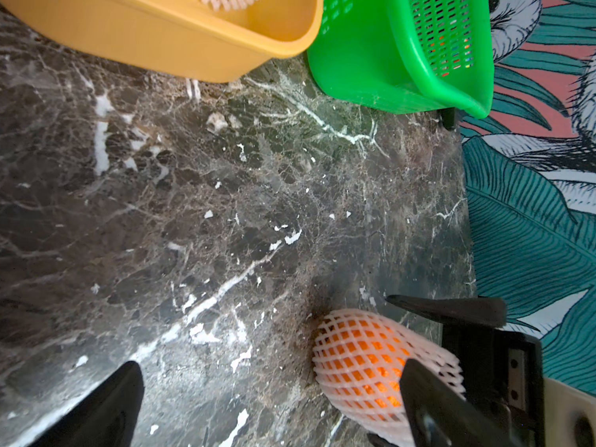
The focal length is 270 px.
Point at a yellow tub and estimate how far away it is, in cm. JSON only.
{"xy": [161, 32], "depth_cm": 10.8}
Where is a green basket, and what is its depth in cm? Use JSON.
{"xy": [415, 63], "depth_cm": 16.5}
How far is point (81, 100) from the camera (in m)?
0.130
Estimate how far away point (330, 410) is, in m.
0.240
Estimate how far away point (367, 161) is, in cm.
30.9
